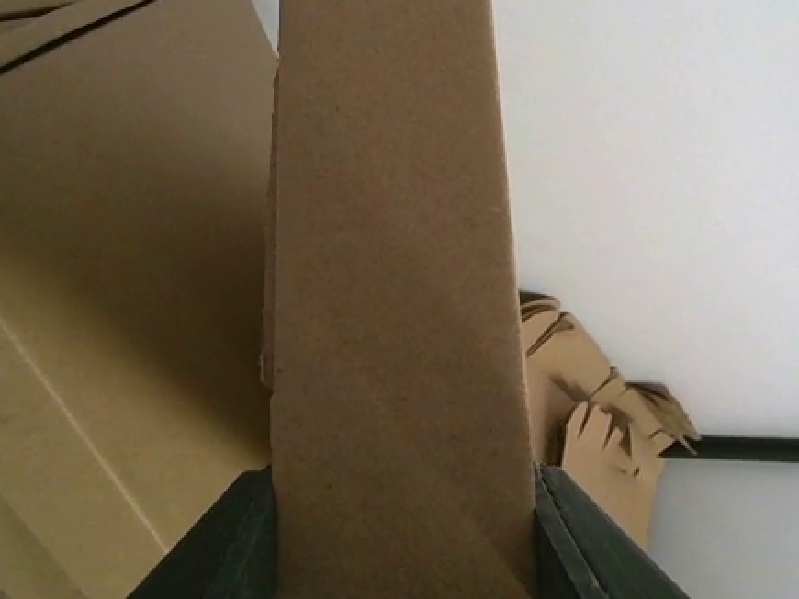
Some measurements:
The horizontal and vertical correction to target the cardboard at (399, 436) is 0 millimeters to the left and 14 millimeters up.
